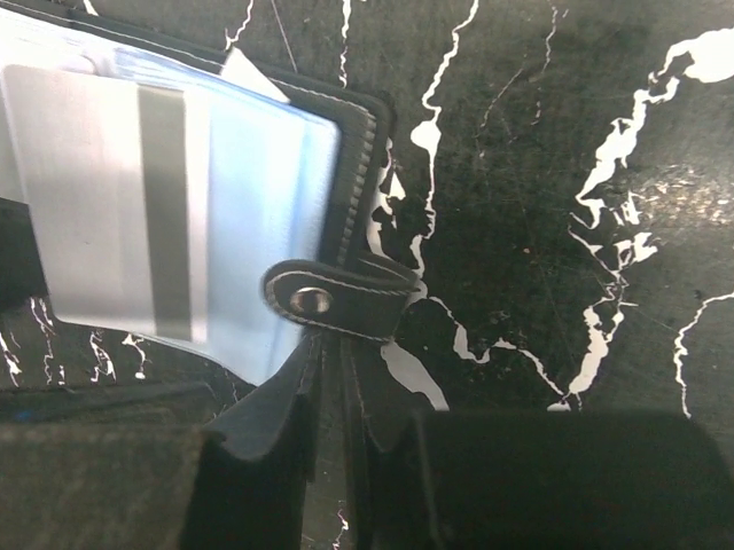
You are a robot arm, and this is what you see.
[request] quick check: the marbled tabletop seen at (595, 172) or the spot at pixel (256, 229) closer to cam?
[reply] The marbled tabletop seen at (595, 172) is nearer.
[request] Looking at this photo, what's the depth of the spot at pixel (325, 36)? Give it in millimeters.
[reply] The depth is 118 millimeters.
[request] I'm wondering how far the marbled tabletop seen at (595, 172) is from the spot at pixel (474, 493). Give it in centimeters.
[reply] They're about 9.5 centimeters apart.
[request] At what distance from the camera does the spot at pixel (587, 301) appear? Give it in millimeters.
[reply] Roughly 122 millimeters from the viewpoint.
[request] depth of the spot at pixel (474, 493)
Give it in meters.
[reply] I'd say 0.032 meters.
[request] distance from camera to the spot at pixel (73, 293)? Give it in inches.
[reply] Around 6.7 inches.
